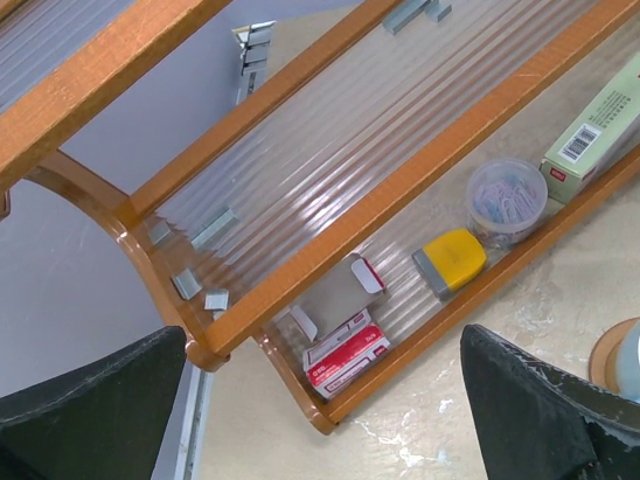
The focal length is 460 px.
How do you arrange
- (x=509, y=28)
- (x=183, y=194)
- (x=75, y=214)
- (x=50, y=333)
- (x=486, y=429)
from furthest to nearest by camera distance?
(x=75, y=214) → (x=50, y=333) → (x=183, y=194) → (x=509, y=28) → (x=486, y=429)

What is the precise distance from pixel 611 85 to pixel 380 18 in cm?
18.8

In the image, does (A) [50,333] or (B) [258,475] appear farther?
(B) [258,475]

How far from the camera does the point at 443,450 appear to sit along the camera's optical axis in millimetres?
337

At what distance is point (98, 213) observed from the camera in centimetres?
27.8

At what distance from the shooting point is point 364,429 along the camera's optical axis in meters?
0.364

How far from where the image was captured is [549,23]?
27.1 cm

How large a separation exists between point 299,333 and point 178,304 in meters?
0.163

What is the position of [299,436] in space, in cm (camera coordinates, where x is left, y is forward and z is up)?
(1.7, 38.1, -16.7)

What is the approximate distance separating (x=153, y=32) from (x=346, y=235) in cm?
13.8

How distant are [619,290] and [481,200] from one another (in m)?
0.127

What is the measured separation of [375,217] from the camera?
0.256m

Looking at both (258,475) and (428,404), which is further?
(258,475)

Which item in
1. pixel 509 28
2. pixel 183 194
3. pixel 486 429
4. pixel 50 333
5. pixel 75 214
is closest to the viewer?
pixel 486 429

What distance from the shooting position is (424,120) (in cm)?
27.7

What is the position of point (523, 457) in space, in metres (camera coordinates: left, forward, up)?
(-0.044, 0.093, -0.047)

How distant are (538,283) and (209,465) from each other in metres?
0.326

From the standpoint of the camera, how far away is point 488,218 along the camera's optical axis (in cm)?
34.8

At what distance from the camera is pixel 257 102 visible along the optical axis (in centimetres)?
32.4

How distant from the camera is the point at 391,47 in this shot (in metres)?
0.308

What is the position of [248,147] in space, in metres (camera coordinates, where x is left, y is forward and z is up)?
(0.049, 0.317, 0.063)

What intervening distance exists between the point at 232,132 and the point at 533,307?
0.267 m

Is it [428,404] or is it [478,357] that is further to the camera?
[428,404]
